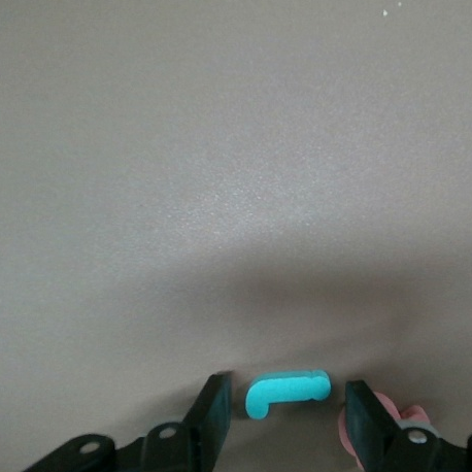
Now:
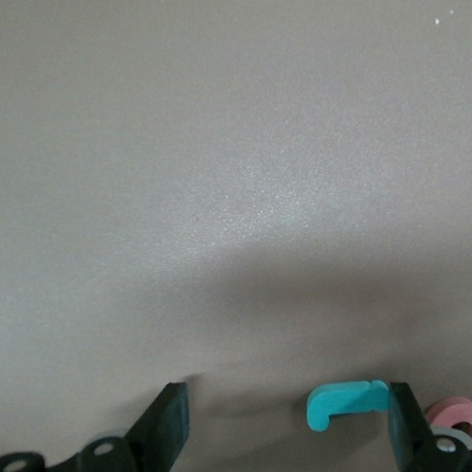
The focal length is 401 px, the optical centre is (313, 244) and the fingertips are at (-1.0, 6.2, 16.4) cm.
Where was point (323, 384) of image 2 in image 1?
[264, 373]
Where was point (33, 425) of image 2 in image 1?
out of view
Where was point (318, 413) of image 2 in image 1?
[258, 401]
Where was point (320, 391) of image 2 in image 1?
[261, 380]
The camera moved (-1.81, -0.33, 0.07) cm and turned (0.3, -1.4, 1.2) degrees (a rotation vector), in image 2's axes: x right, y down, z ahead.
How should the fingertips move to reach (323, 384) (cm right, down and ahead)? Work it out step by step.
Match in image 1: (264, 373)
Lens distortion: small
Without the rotation = (264, 373) rotated by (-0.3, 1.4, -1.2) degrees = (277, 376)
Parallax in x = 277 − 323 = -46 px
Pixels from centre = 277 − 313 = -36 px
Depth = (focal length × move right − pixels from centre × move ahead) ÷ parallax = (401 × (-1.81) − (-36) × 0.07) ÷ (-46) = (-725.81 − (-2.52)) ÷ (-46) = -723.29 ÷ (-46) = 15.7 cm
Right of the camera = (x − centre x) × depth ÷ focal length = (323 − 313) × 15.7 ÷ 401 = 0.4 cm
Down from the camera = (y − centre y) × depth ÷ focal length = (384 − 244) × 15.7 ÷ 401 = 5.5 cm
From the fingertips = (right, down, depth) − fingertips = (0.4, 5.5, 15.7) − (-1.0, 6.2, 16.4) = (1.4, -0.7, -0.7) cm
If I closed now, would that point be between the fingertips? yes
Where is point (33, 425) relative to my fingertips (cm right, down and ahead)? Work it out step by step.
Match in image 1: out of view, so can't triangulate
Estimated depth ≈ 15.9 cm
Right of the camera = (x − centre x) × depth ÷ focal length = (33 − 313) × 15.9 ÷ 401 = -11.1 cm
Down from the camera = (y − centre y) × depth ÷ focal length = (425 − 244) × 15.9 ÷ 401 = 7.2 cm
From the fingertips = (right, down, depth) − fingertips = (-11.1, 7.2, 15.9) − (-1.0, 6.2, 16.4) = (-10.1, 1.0, -0.5) cm
If I closed now, would that point be between the fingertips? no
